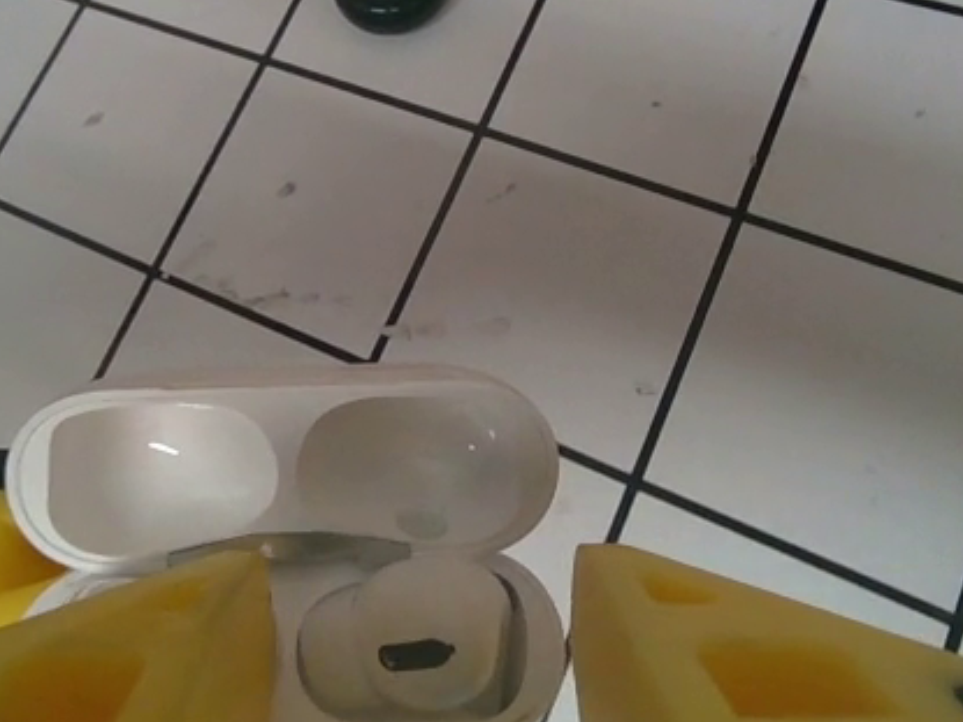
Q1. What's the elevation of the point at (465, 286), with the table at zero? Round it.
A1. It's 0 cm up.

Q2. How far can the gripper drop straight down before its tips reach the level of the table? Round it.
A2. The drop is 22 cm.

